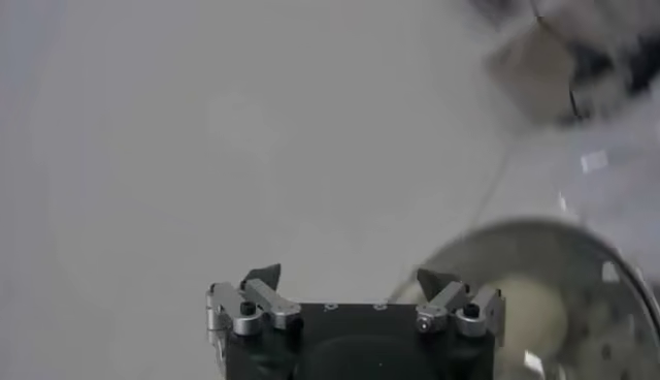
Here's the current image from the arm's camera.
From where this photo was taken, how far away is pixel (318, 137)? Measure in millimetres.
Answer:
659 millimetres
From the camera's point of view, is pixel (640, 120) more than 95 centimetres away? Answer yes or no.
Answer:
no
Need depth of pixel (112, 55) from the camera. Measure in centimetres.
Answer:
54.5 centimetres
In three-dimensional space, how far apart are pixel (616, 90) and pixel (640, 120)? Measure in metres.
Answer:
0.150 metres
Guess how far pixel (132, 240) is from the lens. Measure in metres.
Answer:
0.537 metres
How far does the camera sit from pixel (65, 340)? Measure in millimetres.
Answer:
491 millimetres
